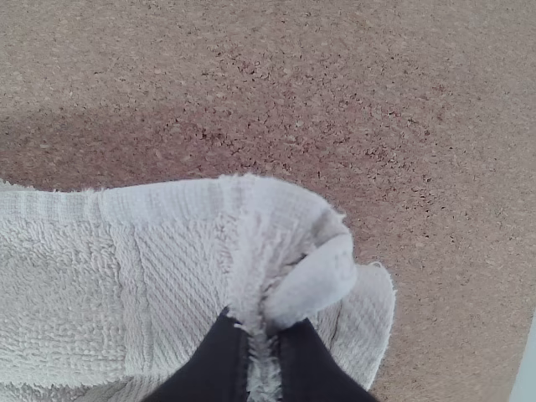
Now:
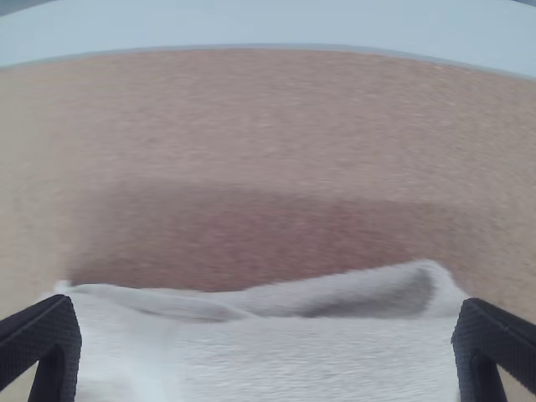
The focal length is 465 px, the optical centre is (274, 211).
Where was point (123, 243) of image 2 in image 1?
out of view
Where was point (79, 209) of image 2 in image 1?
out of view
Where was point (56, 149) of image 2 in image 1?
out of view
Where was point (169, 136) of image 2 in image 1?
out of view
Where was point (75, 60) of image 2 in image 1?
out of view
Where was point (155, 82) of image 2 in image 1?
out of view
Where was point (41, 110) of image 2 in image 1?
out of view
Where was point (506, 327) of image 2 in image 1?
on the gripper
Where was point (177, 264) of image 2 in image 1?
out of view
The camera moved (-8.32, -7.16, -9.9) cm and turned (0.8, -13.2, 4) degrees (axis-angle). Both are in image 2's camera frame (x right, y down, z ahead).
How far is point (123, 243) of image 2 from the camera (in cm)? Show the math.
Same point in image 1: out of view, so can't triangulate
Estimated depth ≈ 25.9 cm
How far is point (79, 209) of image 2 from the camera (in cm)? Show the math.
Same point in image 1: out of view, so can't triangulate
Estimated depth ≈ 26.3 cm
